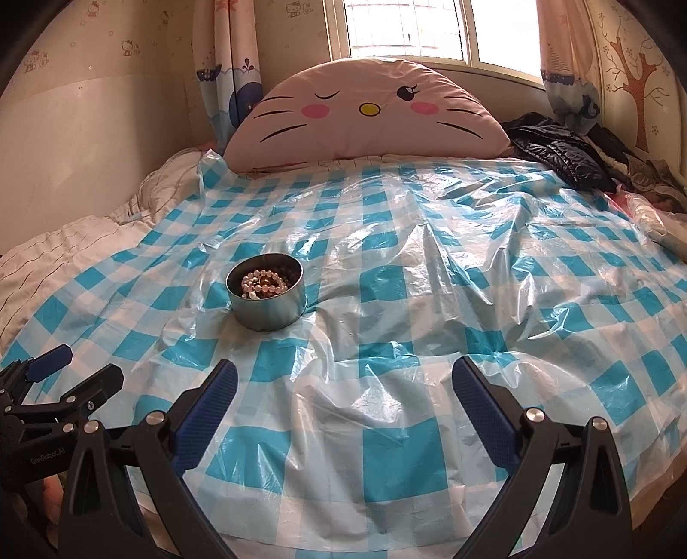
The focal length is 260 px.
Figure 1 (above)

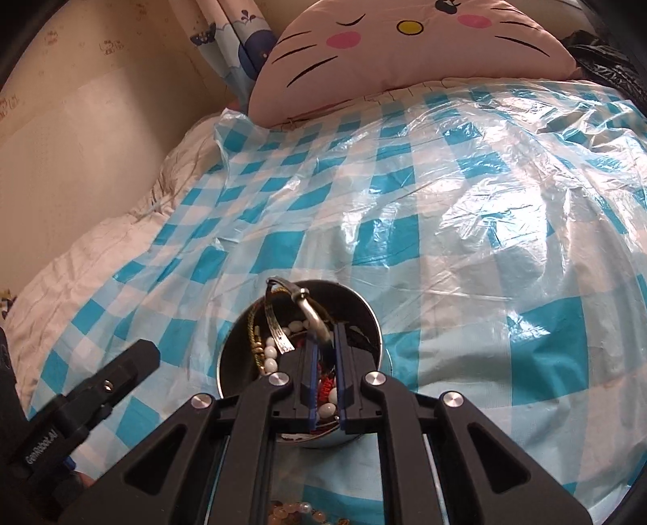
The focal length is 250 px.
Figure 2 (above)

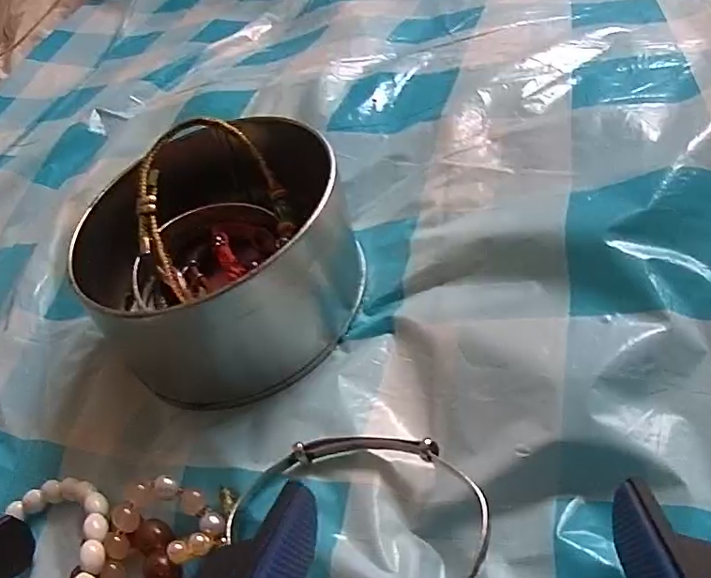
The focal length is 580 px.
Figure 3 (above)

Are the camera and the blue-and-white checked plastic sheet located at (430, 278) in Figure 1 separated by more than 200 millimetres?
Yes

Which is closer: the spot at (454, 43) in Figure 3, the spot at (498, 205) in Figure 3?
The spot at (498, 205) in Figure 3

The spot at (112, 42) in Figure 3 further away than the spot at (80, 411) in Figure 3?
Yes

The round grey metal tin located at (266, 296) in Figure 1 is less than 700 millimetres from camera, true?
Yes

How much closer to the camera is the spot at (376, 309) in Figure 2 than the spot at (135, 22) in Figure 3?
385 millimetres

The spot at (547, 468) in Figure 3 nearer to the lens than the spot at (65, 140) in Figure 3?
Yes

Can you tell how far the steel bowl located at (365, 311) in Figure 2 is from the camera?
Roughly 128 millimetres

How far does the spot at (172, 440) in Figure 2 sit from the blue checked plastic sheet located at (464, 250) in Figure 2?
Roughly 195 millimetres

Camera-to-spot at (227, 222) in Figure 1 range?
Roughly 596 millimetres

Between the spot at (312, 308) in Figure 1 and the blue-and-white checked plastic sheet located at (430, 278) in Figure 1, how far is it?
Roughly 148 millimetres

